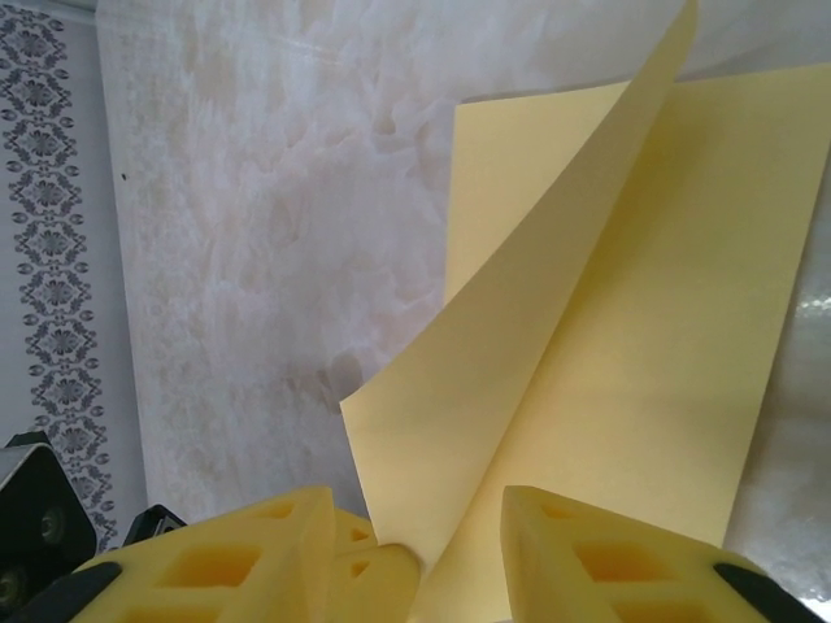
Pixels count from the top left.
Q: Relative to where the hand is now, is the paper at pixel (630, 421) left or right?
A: right
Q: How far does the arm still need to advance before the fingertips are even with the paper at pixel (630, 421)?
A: around 3.1 centimeters
